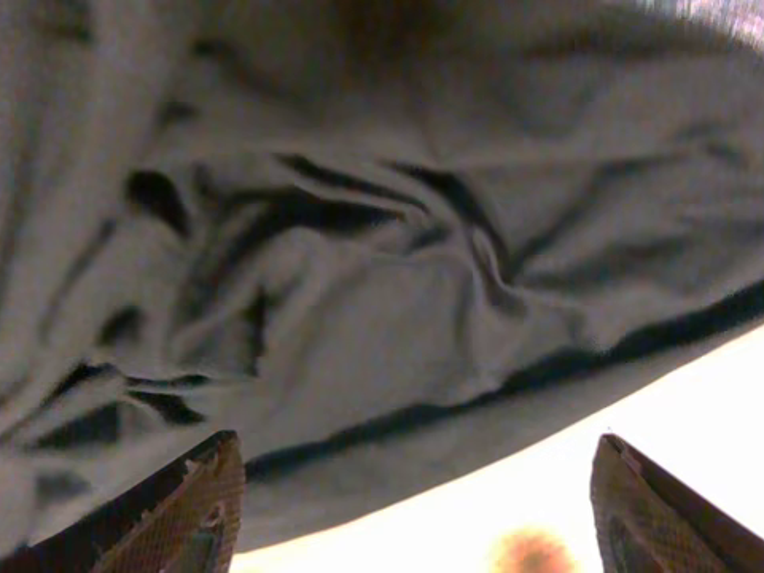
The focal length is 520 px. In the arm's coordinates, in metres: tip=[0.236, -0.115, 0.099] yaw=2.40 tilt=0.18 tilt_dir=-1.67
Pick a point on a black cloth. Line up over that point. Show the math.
Black cloth: at (349, 229)
Spot straight below the gripper: (449, 293)
Error right in the image: about -0.039 m
Error up in the image: about 0.024 m
Image right, in the arm's axes = (cos(yaw), sin(yaw)) = (cos(2.40), sin(2.40)) = (-0.737, 0.675)
Image up, in the arm's axes = (-sin(yaw), cos(yaw)) = (-0.675, -0.737)
Move = error right * image right + error up * image up = -0.039 * (-0.737, 0.675) + 0.024 * (-0.675, -0.737) = (0.013, -0.044) m
Goal = tip + move = (0.236, -0.115) + (0.013, -0.044) = (0.249, -0.159) m
Distance to move = sqrt(0.013^2 + (-0.044)^2) = 0.046 m
Lined up to begin with (within 0.02 m)? 0.046 >= 0.02, so no
